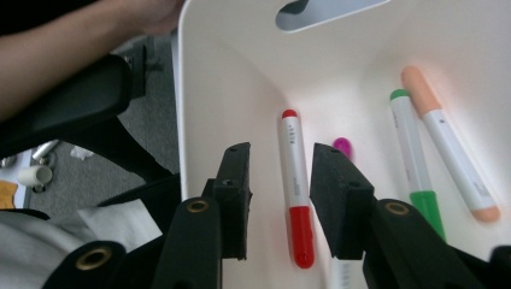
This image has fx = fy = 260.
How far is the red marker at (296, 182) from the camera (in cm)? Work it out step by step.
True size: about 13.5 cm
Opposite edges: (290, 109), (305, 268)
Size in pixels = sqrt((305 - 290)^2 + (268 - 109)^2) = 160 px
Distance = focal length * true size / size in pixels = 260 * 13.5 / 160 = 21.9 cm
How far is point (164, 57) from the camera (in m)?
1.285
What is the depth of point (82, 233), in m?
0.358
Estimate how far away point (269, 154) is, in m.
0.224
